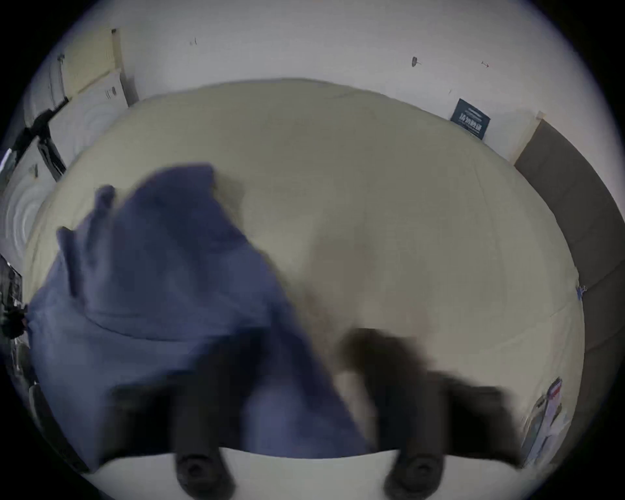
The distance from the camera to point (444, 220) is 15.5 centimeters.
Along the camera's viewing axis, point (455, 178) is 20.4 centimeters out.
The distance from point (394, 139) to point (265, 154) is 19.9 centimeters.
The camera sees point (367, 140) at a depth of 21.9 centimeters.
